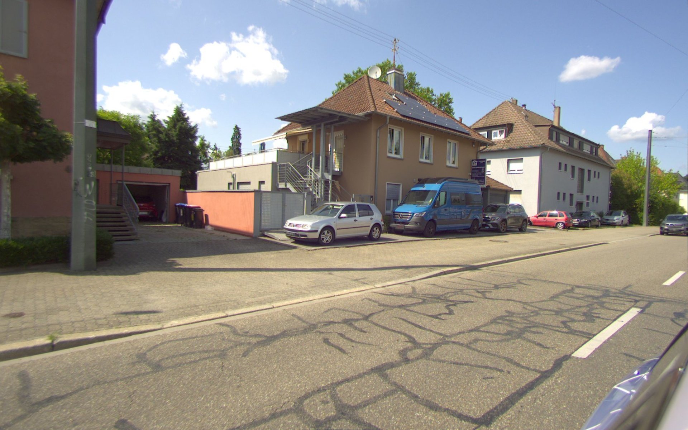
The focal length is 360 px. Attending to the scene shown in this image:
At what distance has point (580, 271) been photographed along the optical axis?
910cm

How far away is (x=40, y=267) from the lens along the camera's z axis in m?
6.78

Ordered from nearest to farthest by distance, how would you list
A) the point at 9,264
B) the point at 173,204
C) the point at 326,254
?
the point at 9,264
the point at 326,254
the point at 173,204

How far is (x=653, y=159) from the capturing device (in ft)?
133

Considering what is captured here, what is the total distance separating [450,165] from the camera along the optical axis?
2182cm

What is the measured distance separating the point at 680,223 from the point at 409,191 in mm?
23202

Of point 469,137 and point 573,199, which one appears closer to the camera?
point 469,137

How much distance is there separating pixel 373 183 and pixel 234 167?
344 inches

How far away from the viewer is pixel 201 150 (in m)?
55.8

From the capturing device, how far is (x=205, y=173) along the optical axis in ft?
82.1

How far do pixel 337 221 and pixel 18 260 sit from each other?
8089 mm

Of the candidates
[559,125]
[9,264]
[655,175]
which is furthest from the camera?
[655,175]

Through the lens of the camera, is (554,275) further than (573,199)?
No

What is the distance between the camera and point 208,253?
9.77 metres

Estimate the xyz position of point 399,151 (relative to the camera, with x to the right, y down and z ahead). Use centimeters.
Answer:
(325, -310, 1926)

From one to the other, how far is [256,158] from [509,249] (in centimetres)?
1396

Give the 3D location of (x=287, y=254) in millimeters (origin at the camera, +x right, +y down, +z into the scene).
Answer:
(-1468, 1189, 10128)

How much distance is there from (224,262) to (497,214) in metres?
16.4

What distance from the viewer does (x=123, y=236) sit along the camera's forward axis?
1155cm

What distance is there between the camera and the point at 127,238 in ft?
37.3

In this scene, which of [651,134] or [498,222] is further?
[651,134]

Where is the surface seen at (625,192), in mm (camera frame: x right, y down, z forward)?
(35570, -2204, 44256)

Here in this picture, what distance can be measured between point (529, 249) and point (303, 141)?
568 inches
